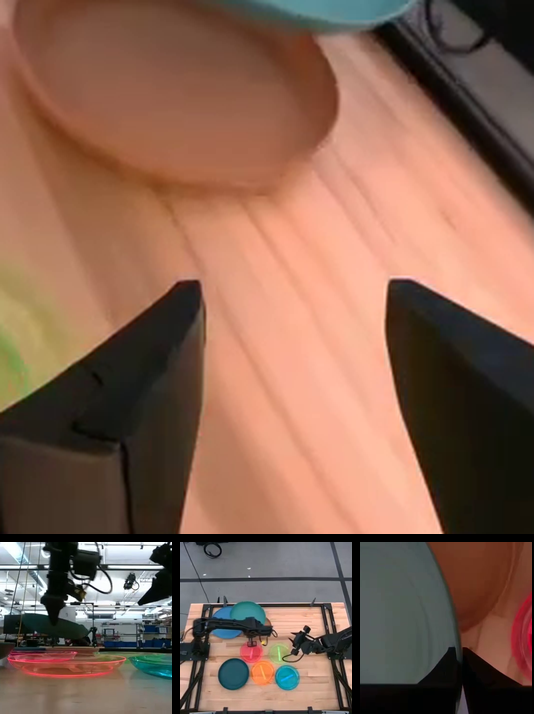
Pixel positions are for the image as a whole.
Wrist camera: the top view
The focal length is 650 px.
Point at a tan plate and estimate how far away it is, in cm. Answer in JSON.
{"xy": [179, 80], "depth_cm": 36.9}
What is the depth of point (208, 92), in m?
0.37
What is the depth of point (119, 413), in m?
0.06
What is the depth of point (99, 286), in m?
0.27
